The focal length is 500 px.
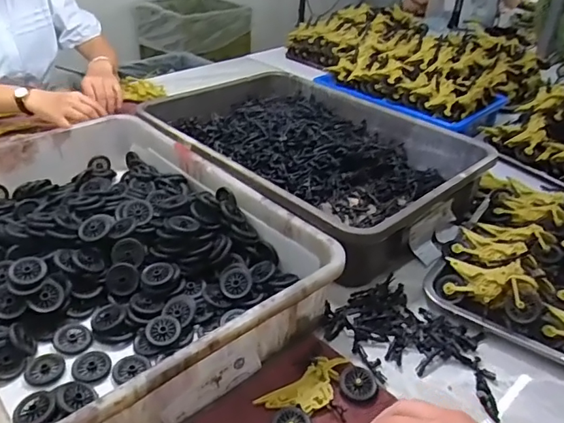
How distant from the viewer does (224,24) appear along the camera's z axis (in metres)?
2.389

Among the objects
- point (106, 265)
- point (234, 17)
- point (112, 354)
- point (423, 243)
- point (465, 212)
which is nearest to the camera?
point (112, 354)

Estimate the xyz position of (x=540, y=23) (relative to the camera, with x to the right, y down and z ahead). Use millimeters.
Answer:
(774, -563, 1498)

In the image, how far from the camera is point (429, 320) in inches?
23.21

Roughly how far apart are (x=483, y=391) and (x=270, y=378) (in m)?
0.217

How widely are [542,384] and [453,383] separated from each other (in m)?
0.099

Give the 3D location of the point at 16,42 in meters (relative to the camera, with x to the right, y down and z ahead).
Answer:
(-0.592, -0.378, 1.122)

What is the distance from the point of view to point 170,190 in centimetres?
66.7

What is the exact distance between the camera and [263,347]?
0.521 meters

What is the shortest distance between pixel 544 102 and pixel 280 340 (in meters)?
0.717

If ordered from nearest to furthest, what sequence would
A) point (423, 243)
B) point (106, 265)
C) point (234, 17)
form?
point (106, 265) → point (423, 243) → point (234, 17)

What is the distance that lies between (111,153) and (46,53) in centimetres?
50.9

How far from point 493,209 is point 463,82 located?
0.361 metres

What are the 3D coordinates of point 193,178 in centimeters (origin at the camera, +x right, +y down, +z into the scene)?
(-12.8, -4.8, 73.0)

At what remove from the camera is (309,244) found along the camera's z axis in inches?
22.66

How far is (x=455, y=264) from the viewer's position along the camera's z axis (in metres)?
0.620

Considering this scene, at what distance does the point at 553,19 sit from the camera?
1.409 metres

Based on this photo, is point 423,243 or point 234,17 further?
point 234,17

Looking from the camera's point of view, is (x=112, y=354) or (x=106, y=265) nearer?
(x=112, y=354)

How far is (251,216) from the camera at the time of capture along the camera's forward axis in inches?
25.25

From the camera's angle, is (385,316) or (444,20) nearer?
(385,316)

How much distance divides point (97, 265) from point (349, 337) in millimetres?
306

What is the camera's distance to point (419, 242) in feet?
2.266
